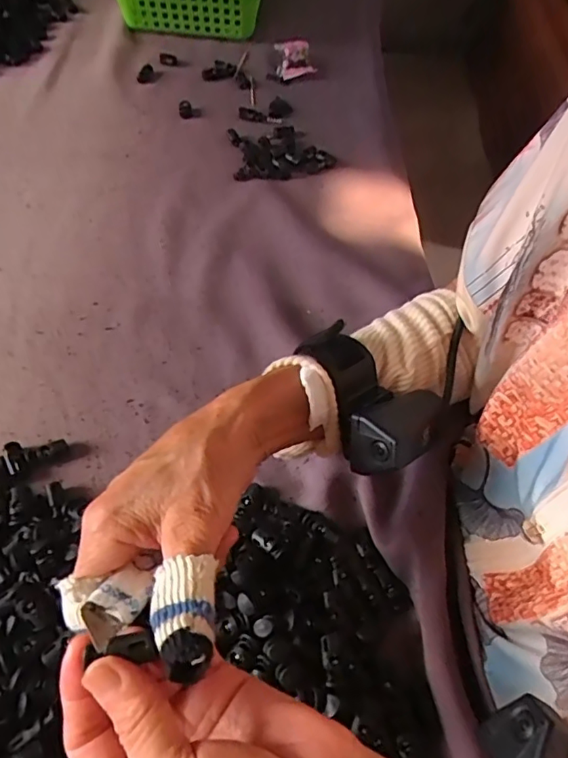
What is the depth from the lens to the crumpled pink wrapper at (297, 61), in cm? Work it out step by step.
Edge pixels: (287, 41), (298, 78)
Actual size across the line of sight ≈ 4.9 cm
Size in the image = √((298 − 287)² + (78 − 41)²) = 39 px
Focal length ≈ 530 px
Distance from the camera = focal length × actual size / size in the image = 530 × 4.9 / 39 = 66.6 cm
